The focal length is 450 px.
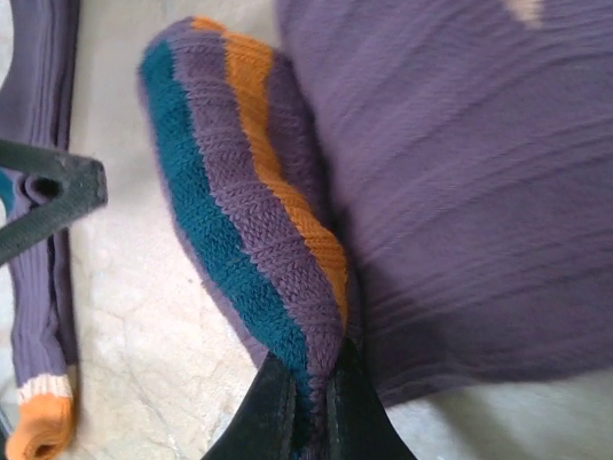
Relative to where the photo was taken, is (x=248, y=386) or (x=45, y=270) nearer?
(x=248, y=386)

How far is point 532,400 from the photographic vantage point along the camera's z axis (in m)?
0.083

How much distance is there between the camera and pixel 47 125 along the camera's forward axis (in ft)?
0.856

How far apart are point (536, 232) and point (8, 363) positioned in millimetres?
420

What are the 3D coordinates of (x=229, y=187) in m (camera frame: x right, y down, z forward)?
(-0.015, -0.008, 0.085)

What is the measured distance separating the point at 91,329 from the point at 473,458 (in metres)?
0.206

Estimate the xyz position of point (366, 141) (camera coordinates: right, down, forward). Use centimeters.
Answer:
(1.2, -1.7, 8.7)

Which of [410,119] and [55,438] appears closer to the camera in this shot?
[410,119]

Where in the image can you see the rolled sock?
(242, 212)

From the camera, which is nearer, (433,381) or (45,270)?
(433,381)

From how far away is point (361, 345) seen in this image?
0.095 m

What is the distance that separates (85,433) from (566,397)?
243mm

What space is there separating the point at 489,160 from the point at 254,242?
4.3cm

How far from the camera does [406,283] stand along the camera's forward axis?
86 mm

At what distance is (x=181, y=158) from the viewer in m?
0.087

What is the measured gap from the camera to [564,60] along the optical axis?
6.6cm

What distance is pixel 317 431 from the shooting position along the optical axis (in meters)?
0.076

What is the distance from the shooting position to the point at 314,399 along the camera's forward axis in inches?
2.96
